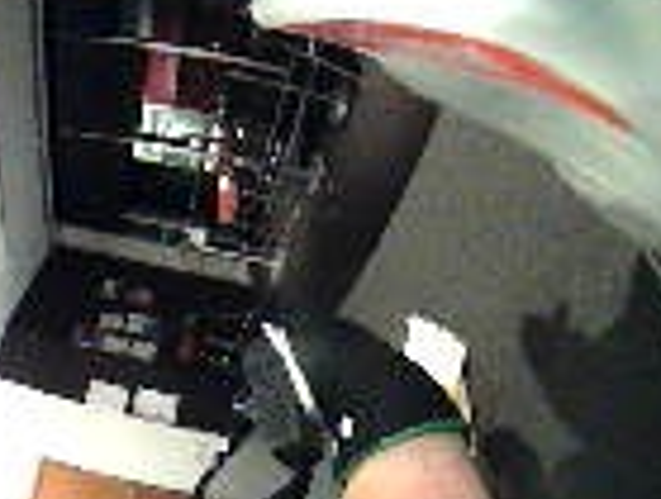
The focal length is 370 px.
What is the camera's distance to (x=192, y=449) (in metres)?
3.139

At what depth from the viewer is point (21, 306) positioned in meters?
2.844

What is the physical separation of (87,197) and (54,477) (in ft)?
10.682

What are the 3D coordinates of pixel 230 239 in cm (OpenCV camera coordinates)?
(-111.3, -11.1, 416.6)

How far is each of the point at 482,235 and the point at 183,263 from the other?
4.187 m

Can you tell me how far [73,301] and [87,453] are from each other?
161.7cm

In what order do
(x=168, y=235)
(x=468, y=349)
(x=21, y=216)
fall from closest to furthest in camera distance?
(x=468, y=349), (x=21, y=216), (x=168, y=235)

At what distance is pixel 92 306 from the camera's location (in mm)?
3255

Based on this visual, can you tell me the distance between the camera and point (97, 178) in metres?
3.650

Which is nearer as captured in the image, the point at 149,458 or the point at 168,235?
the point at 149,458

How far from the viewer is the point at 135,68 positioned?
10.872 feet

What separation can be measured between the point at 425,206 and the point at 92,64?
13.233 feet

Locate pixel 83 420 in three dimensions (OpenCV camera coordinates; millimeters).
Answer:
(-2156, 1706, 2728)

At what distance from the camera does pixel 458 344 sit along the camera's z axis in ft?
1.014

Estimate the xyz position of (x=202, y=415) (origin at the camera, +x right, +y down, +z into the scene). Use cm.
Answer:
(-113.0, 166.2, 330.8)

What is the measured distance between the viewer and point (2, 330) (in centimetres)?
255.4

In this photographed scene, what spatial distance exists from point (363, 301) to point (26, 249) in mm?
3907

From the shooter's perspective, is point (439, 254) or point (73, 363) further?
point (73, 363)

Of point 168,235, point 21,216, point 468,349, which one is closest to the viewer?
point 468,349

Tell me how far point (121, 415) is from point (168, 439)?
20.57 inches

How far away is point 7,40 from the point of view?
6.651 feet

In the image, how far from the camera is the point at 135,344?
3302 millimetres

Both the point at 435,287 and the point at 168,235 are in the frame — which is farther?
the point at 168,235
